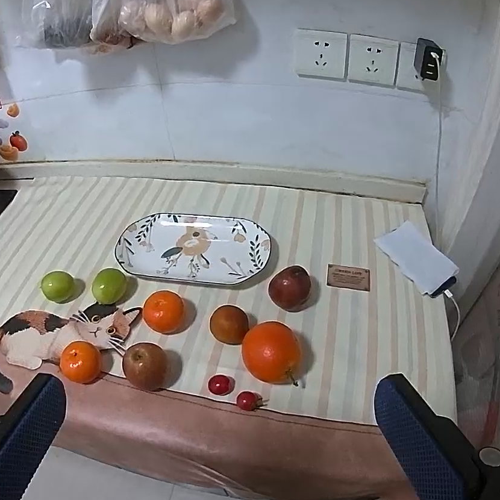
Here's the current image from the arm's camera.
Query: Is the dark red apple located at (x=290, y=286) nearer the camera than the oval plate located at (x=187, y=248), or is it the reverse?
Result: the dark red apple
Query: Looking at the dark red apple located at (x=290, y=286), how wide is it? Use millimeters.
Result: 67 mm
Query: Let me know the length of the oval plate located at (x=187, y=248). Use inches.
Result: 11.1 in
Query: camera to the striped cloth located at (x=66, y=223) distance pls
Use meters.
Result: 0.772 m
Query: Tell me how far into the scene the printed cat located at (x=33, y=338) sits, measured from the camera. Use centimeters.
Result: 57.8 cm
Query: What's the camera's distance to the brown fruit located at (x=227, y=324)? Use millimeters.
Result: 513 mm
